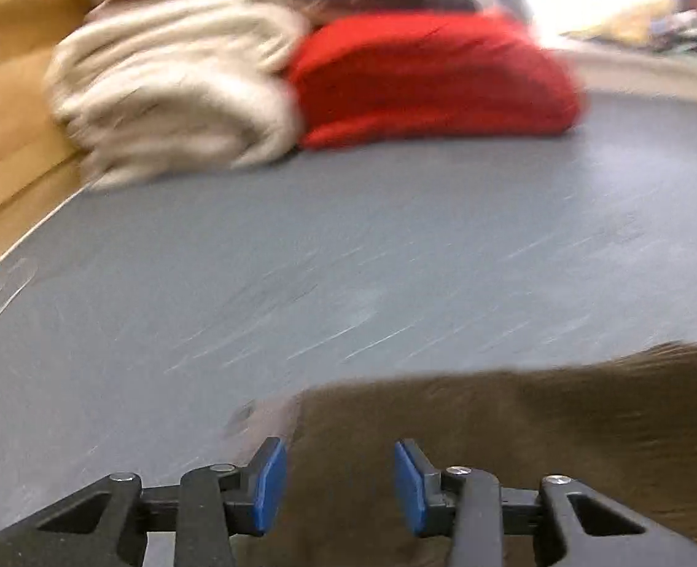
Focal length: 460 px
What's the depth of pixel (133, 23) in this frame, in cm? -> Approximately 84.7 cm.
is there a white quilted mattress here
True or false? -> False.
What is the distance between pixel (280, 239) and pixel (144, 290), measured point to point, in cm? -> Approximately 18.1 cm.
